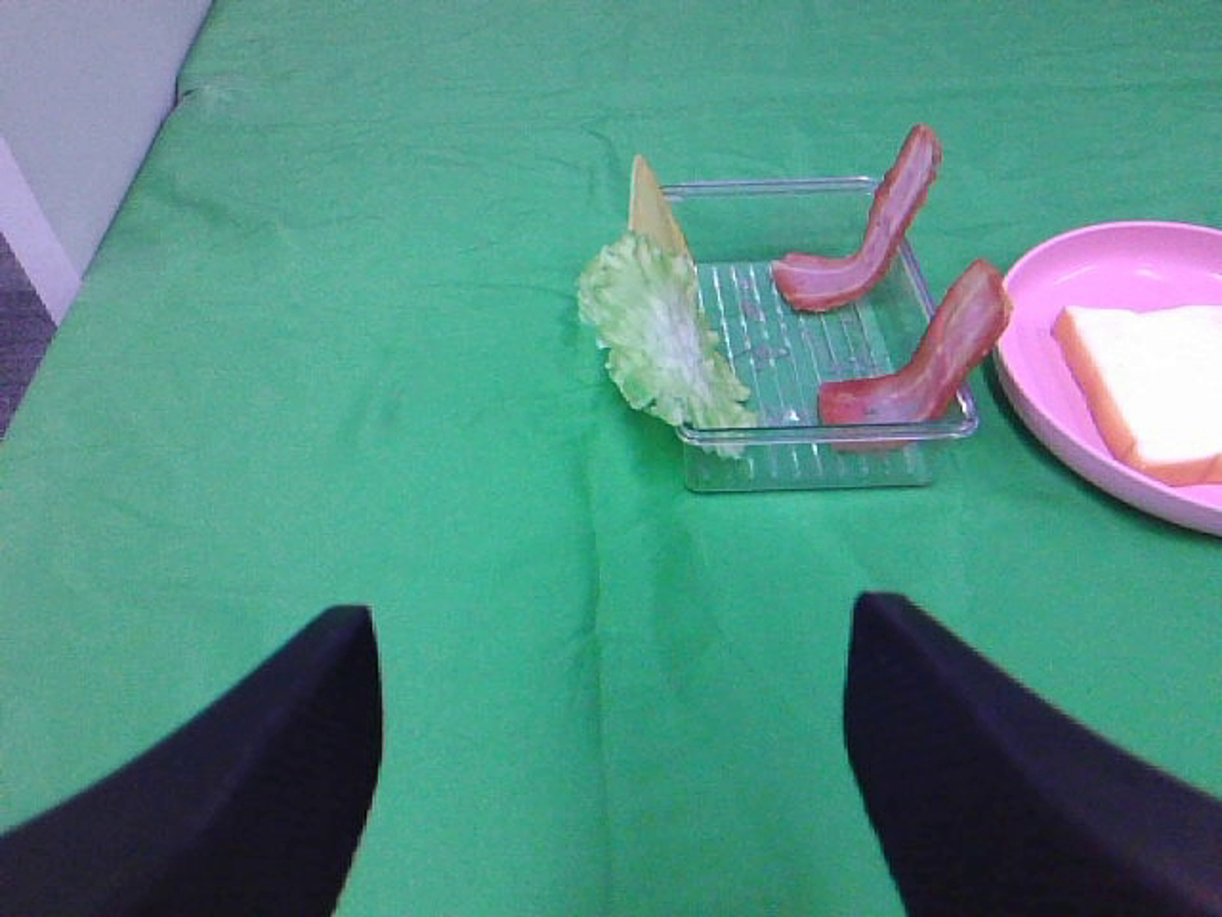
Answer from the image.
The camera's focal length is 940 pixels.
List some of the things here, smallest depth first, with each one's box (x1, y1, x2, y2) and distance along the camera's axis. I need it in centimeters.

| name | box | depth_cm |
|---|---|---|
| green lettuce leaf | [579, 231, 756, 428] | 42.9 |
| white bread slice | [1052, 306, 1222, 485] | 46.3 |
| white bread slice | [628, 155, 691, 258] | 49.0 |
| pink plate | [997, 222, 1222, 535] | 54.0 |
| clear plastic tray | [663, 178, 978, 491] | 55.9 |

